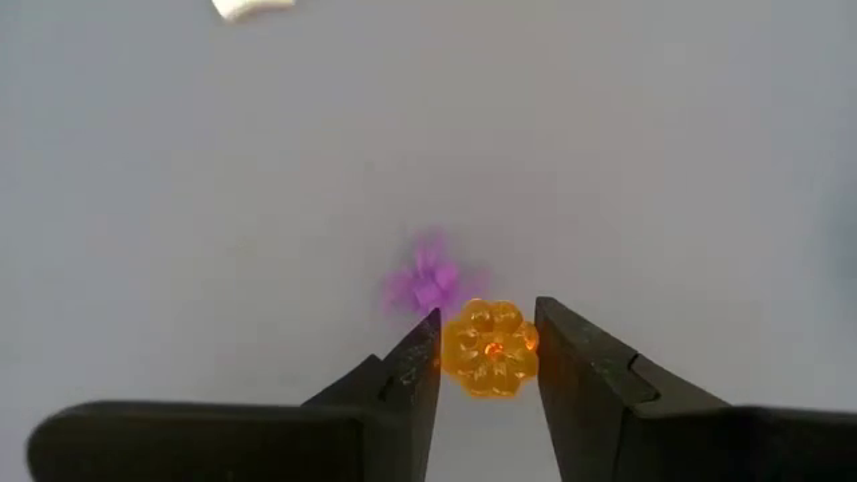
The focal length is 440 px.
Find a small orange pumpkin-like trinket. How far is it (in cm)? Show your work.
Pixel: (489, 359)
Edge pixels: (490, 303), (490, 396)
Apparent size = 396 - 303 = 93 px
Real size ≈ 2.1 cm
Distance from the camera = focal length × real size / apparent size = 440 × 2.1 / 93 = 9.9 cm
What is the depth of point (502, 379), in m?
0.096
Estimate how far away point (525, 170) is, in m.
0.143
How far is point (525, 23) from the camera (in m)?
0.151
